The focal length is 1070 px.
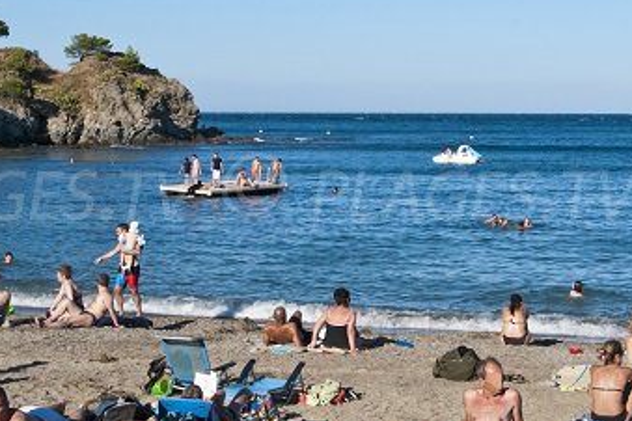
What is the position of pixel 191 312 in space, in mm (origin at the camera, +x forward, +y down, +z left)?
(21312, 2021, 2483)

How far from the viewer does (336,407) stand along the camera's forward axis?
467 inches

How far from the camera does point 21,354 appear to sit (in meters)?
15.0

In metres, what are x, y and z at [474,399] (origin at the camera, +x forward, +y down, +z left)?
(9.46, 1.67, -1.40)

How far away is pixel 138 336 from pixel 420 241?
16245mm

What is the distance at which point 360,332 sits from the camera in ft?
60.2

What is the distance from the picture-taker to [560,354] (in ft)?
53.4

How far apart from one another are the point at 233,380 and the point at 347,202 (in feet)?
109

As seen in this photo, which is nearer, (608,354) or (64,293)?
(608,354)

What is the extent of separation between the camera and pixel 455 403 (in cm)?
1241

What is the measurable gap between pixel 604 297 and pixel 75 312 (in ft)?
37.5

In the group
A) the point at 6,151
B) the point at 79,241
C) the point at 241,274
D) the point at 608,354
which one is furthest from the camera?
the point at 6,151

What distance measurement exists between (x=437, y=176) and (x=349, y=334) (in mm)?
48508

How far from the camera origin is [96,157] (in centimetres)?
7114

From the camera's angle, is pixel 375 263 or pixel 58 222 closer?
pixel 375 263

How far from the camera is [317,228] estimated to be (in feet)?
117

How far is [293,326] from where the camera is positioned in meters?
15.7

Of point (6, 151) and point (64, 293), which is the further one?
point (6, 151)

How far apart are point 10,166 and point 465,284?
138ft

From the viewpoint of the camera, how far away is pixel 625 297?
2295cm

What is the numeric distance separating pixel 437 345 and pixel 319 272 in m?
9.66

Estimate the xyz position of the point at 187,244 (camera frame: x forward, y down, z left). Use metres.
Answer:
(30.79, 0.99, 3.69)

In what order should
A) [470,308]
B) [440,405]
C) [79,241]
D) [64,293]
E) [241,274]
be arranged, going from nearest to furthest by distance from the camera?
[440,405]
[64,293]
[470,308]
[241,274]
[79,241]
